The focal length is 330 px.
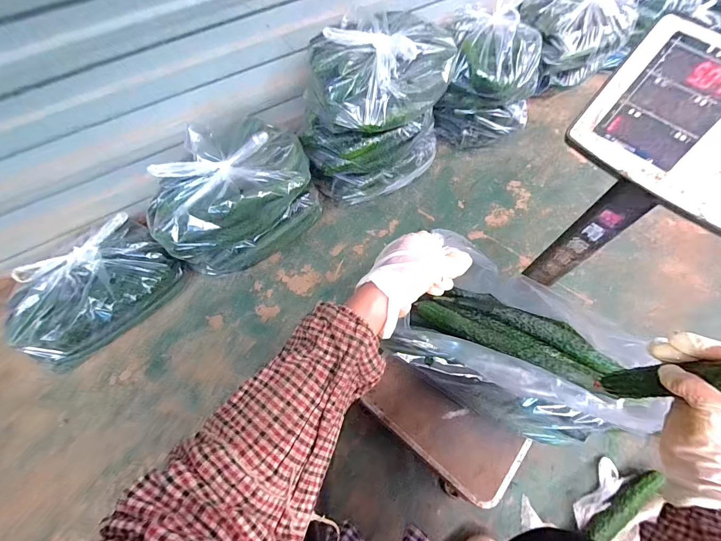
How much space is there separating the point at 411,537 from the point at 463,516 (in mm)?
202

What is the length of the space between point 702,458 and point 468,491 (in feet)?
1.261

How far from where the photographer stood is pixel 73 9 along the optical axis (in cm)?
81.7

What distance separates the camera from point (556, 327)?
0.561 m

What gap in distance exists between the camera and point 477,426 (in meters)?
0.627

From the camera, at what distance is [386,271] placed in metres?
0.294

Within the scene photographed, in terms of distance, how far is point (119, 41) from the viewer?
3.092 feet

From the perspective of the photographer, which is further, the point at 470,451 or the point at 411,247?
the point at 470,451

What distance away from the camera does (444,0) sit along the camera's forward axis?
0.960 meters

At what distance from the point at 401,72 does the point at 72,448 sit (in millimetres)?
1113

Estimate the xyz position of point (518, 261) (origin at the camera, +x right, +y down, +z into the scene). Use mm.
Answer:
(438, -24, 924)

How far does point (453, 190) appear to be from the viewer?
41.03 inches

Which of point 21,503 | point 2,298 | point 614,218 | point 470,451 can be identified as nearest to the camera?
point 614,218

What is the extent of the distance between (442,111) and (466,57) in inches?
6.71

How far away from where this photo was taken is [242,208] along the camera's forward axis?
2.346 feet

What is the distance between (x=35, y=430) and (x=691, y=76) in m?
1.322

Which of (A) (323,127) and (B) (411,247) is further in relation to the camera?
(A) (323,127)

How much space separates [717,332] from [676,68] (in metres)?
0.785

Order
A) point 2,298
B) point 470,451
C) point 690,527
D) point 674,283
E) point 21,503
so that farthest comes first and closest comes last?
point 2,298
point 674,283
point 21,503
point 470,451
point 690,527

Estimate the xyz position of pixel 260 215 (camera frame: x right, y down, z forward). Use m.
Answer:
(-0.229, -0.126, 0.766)

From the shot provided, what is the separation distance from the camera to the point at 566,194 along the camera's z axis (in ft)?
3.437

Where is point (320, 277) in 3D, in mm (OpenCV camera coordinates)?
(-110, 20, 914)

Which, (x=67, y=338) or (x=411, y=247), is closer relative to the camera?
(x=411, y=247)
